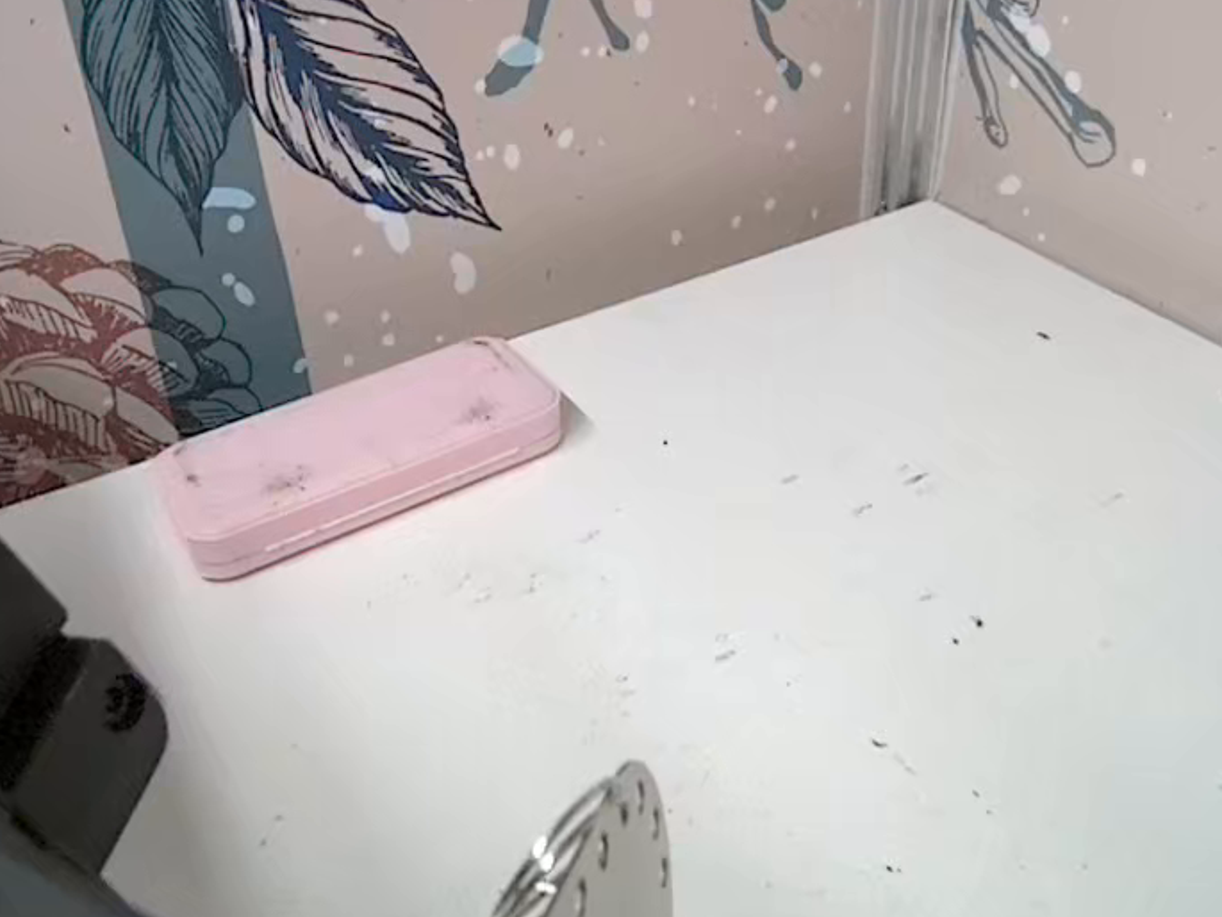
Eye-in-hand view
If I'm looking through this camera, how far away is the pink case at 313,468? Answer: approximately 60.2cm
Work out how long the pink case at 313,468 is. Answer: approximately 20.2cm
